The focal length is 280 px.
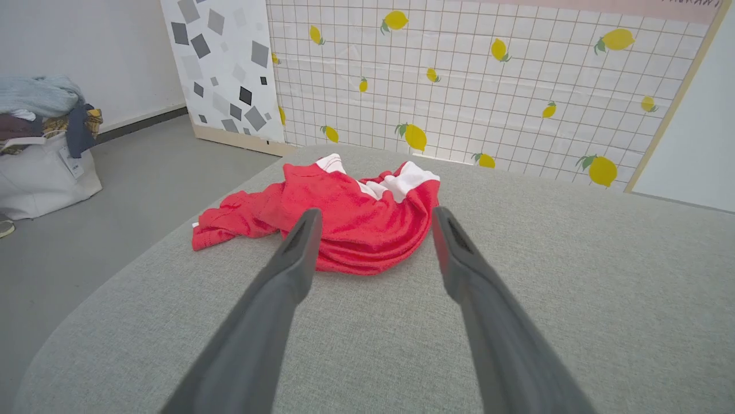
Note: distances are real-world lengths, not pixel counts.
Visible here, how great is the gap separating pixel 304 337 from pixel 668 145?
4.102 feet

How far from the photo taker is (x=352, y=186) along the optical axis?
299 mm

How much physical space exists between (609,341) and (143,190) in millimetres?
1370

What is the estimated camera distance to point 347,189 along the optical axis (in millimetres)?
296

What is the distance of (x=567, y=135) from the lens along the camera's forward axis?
818mm

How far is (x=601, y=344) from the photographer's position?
20.8cm

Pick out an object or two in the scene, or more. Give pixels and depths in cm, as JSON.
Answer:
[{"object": "garment", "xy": [344, 213], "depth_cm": 26.9}]

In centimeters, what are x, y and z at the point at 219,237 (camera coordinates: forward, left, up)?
(30.7, 16.0, -4.5)

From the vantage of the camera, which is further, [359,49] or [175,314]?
[359,49]

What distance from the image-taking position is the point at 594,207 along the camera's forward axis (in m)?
0.366

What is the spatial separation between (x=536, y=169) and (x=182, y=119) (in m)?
1.924

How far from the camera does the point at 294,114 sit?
1.135 meters

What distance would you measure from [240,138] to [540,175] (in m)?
1.242

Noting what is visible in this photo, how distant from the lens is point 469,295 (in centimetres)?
7.6

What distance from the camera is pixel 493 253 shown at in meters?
0.286

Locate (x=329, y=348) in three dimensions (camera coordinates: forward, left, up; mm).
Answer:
(213, 27, -116)

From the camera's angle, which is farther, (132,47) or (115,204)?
(132,47)

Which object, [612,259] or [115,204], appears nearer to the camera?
[612,259]
